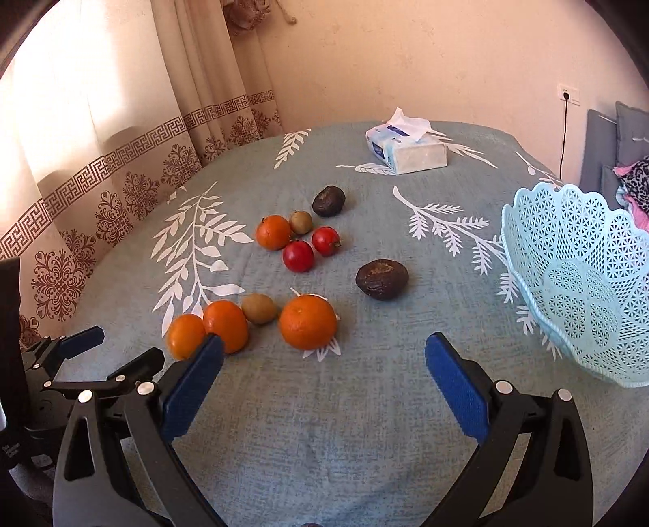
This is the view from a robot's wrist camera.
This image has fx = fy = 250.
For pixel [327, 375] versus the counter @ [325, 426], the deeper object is pixel [327, 375].
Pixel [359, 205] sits 0.296 meters from the camera.
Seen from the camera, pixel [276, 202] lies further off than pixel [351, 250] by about 0.098 meters.
